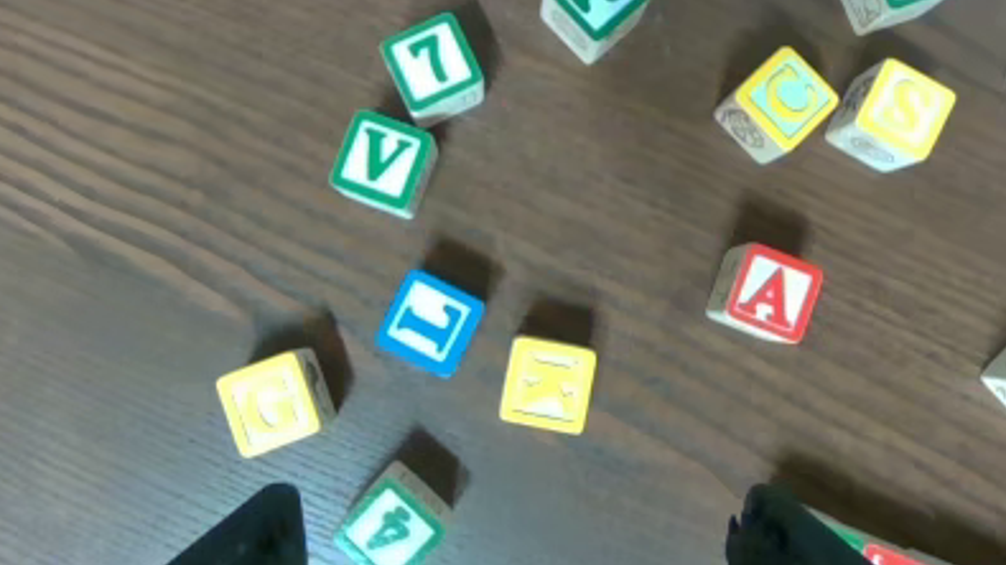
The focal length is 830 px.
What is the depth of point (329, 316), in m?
0.326
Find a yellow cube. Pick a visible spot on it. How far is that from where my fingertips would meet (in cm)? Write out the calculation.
Where the fingertips would meet: at (504, 532), depth: about 9.5 cm
Yellow cube: at (548, 367), depth: about 29.6 cm
Ahead = object depth - fingertip depth = 29.6 - 9.5 = 20.1 cm
Right of the fingertips: about 1.4 cm
Down from the fingertips: about 1.2 cm
Total distance = sqrt(ahead^2 + right^2 + down^2) = sqrt(20.1^2 + 1.4^2 + 1.2^2) = 20.2 cm
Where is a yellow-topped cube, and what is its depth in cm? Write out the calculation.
Location: (780, 103)
Edge pixels: (741, 145), (814, 71)
Size in the image = sqrt((814 - 741)^2 + (145 - 71)^2) = 104 px
Physical size: about 3.8 cm
Depth = focal length * physical size / size in the image = 830 * 3.8 / 104 = 30.3 cm
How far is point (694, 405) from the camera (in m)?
0.326
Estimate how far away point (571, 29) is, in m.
0.318
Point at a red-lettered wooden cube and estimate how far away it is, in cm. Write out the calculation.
Location: (765, 293)
Edge pixels: (720, 276), (811, 309)
Size in the image = sqrt((811 - 720)^2 + (309 - 276)^2) = 97 px
Physical size: about 3.4 cm
Depth = focal length * physical size / size in the image = 830 * 3.4 / 97 = 29.1 cm
